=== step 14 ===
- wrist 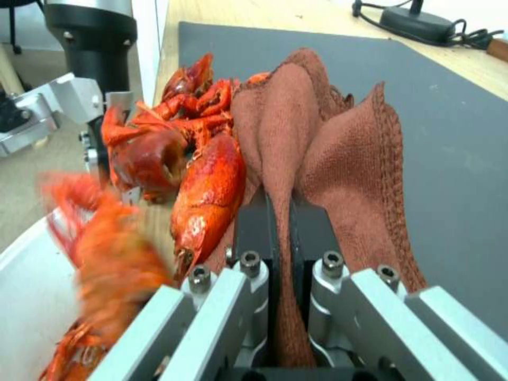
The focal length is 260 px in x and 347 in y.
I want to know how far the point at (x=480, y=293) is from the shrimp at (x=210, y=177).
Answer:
It comes to 15.8 cm.
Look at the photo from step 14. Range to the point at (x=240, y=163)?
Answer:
Depth: 15.7 cm.
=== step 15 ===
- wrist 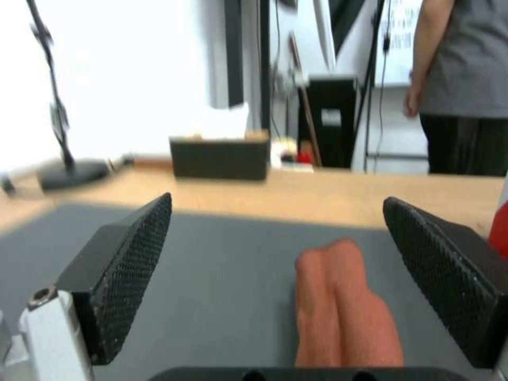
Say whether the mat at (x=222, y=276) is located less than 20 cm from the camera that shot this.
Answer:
No.
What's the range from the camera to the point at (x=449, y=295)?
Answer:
Somewhere near 8.7 cm.
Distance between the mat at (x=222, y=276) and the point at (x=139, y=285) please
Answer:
About 26.3 cm apart.
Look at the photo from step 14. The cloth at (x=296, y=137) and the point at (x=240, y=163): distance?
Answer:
That's roughly 3.6 cm.
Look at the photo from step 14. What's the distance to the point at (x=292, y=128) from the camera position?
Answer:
It's roughly 14.3 cm from the lens.
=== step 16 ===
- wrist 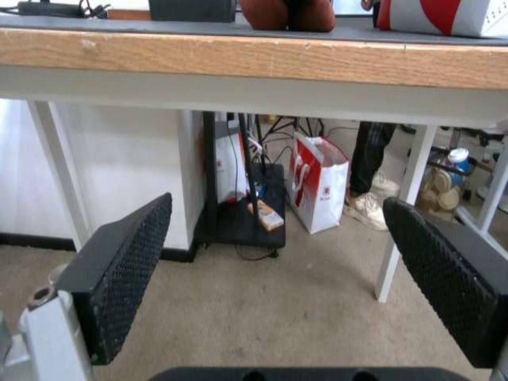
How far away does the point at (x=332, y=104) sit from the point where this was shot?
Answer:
Depth: 28.5 cm.
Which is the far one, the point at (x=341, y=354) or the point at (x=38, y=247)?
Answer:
The point at (x=38, y=247) is further.
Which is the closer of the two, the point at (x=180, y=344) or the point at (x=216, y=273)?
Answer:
The point at (x=180, y=344) is closest.
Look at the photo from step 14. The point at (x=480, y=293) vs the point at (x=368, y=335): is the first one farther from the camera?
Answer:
Yes.
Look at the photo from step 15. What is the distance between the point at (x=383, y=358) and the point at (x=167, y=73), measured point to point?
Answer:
~89.0 cm
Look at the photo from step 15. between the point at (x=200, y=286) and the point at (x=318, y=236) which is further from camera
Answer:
My answer is the point at (x=318, y=236).
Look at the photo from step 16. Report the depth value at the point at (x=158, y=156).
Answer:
It's 98.8 cm away.
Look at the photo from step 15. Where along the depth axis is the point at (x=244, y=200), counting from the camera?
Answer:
That's 53.9 cm.
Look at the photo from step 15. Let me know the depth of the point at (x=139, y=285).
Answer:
Roughly 9.2 cm from the viewpoint.
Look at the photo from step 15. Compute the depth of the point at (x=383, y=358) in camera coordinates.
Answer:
Roughly 16.7 cm from the viewpoint.
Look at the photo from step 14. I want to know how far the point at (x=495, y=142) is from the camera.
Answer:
I'd estimate 26.8 cm.
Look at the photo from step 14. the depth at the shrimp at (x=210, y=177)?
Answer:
The shrimp at (x=210, y=177) sits about 14.7 cm away.
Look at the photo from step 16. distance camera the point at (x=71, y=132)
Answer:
Roughly 97.9 cm.
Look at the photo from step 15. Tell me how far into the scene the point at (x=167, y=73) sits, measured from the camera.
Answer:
It's about 87.1 cm away.
